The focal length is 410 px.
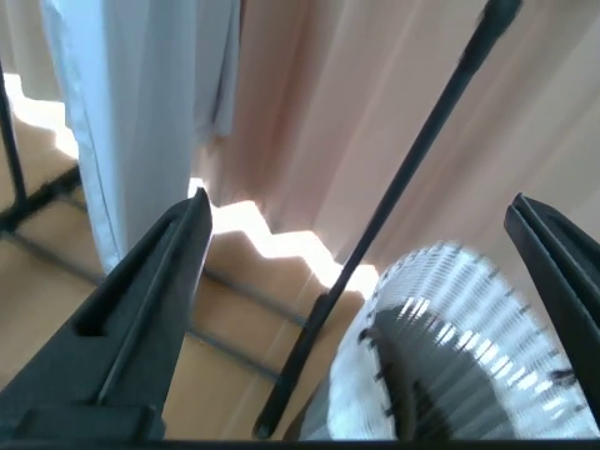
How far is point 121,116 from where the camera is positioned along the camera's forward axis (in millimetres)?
452

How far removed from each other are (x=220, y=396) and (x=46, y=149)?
0.74 metres

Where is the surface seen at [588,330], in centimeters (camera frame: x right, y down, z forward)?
(7.4, 2.7, 9.8)

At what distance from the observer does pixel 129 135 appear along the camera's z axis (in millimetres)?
481

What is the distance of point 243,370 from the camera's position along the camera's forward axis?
34.53 inches

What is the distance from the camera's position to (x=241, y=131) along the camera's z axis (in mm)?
905

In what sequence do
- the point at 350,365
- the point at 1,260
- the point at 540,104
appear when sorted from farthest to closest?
the point at 1,260
the point at 540,104
the point at 350,365

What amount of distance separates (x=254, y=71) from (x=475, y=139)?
44.1cm

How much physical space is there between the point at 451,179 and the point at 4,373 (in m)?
0.90

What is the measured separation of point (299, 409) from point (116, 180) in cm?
59.7

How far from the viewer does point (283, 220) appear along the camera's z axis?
1035 mm

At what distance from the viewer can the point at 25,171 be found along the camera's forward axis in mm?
997

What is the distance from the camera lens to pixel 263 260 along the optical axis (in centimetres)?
106.2

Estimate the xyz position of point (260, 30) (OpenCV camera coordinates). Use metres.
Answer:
(-0.068, -0.350, 0.740)

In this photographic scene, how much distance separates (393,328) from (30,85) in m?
0.99

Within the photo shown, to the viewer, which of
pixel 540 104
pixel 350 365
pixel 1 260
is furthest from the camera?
pixel 1 260

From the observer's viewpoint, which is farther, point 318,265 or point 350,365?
point 318,265

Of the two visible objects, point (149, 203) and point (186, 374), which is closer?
point (149, 203)

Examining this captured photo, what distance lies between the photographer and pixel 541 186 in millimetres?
736

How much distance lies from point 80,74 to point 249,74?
440 mm

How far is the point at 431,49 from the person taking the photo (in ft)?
2.14

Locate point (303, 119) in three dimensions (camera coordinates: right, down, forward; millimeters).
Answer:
(10, -213, 826)
